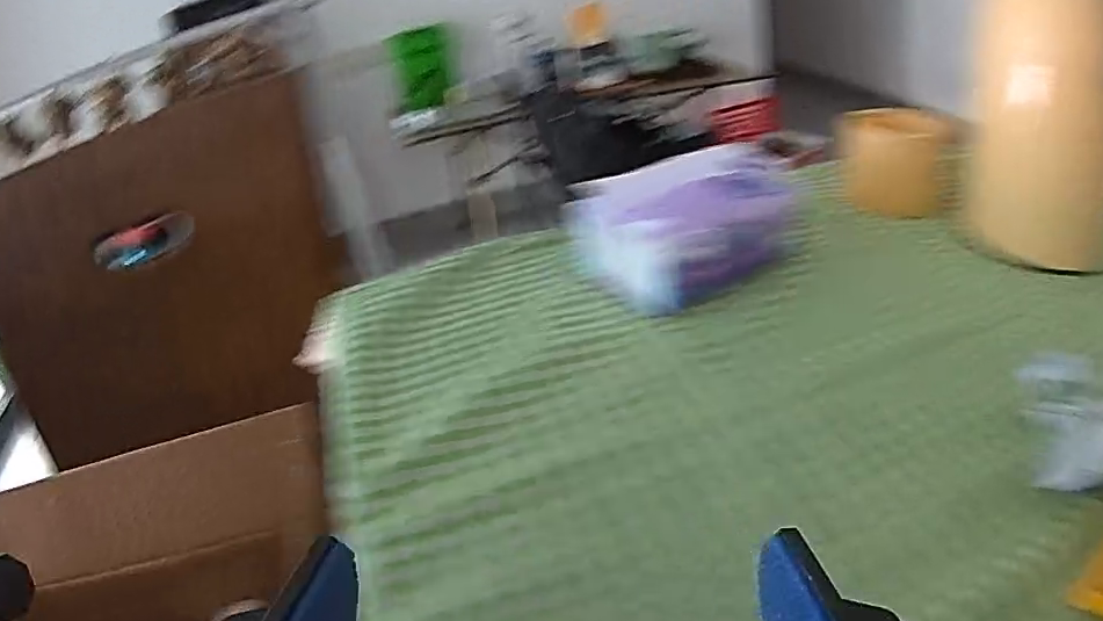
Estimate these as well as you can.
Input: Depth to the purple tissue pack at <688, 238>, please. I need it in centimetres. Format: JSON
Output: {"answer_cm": 46.1}
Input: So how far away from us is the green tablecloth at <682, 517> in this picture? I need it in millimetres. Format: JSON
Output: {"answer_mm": 329}
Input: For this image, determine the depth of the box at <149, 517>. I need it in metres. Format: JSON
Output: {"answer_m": 0.445}
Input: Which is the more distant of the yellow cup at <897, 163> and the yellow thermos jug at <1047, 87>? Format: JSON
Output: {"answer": "yellow cup"}
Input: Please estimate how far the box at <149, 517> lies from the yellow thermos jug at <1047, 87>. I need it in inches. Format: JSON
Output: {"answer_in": 28.5}
